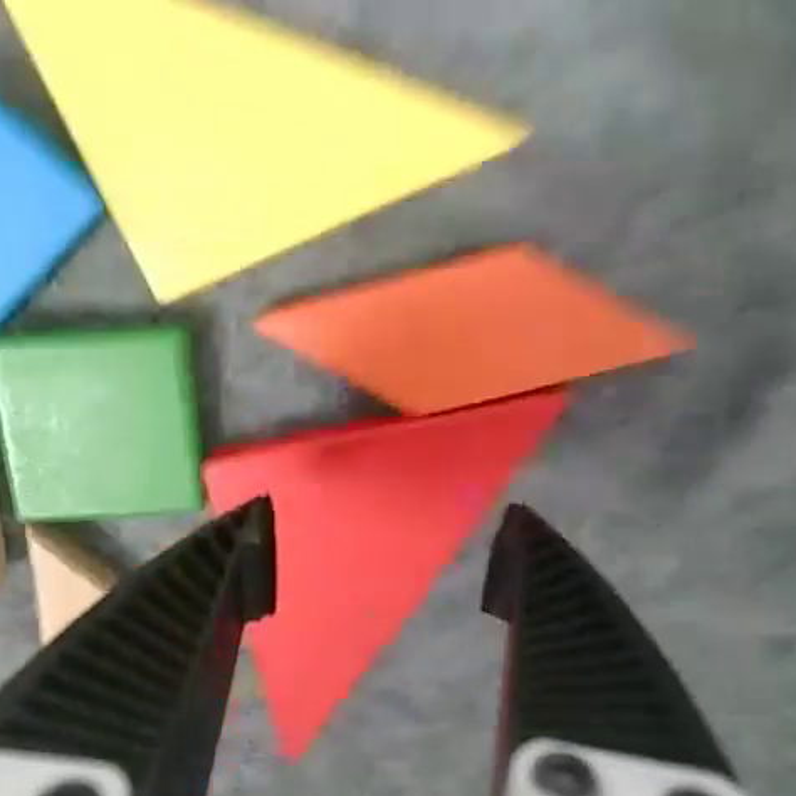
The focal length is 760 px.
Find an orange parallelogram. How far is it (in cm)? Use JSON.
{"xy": [472, 328], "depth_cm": 13.7}
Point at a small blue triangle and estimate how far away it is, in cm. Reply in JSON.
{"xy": [12, 192], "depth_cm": 13.3}
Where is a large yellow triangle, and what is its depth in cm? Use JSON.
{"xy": [239, 135], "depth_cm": 12.9}
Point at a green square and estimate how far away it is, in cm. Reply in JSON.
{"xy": [94, 420], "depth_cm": 14.3}
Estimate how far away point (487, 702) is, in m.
0.167
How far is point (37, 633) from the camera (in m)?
0.166
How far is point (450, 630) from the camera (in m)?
0.165
